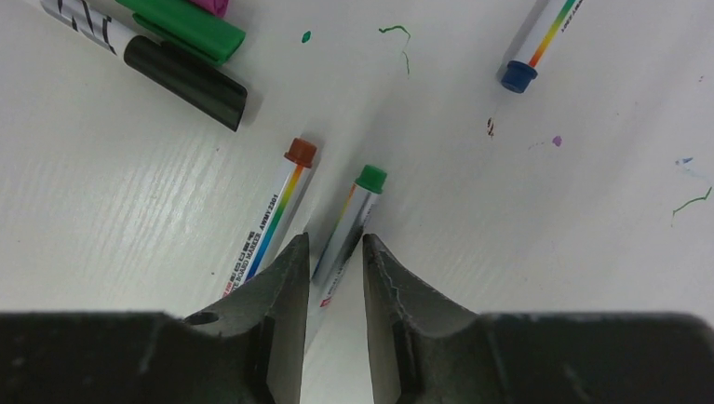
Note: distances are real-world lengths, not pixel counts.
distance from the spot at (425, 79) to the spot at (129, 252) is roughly 13 cm
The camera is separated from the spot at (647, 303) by 17 cm.
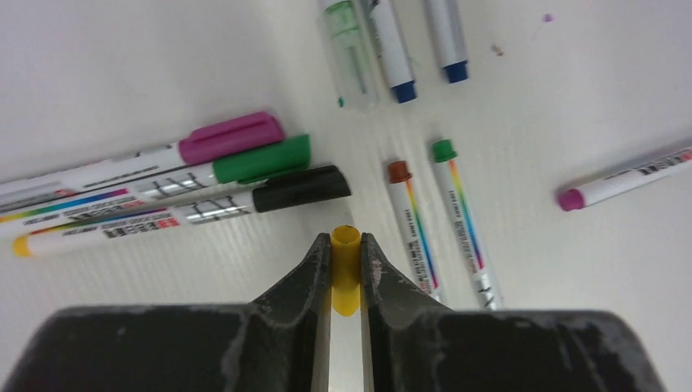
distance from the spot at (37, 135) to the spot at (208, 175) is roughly 7 cm
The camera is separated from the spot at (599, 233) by 18 cm.
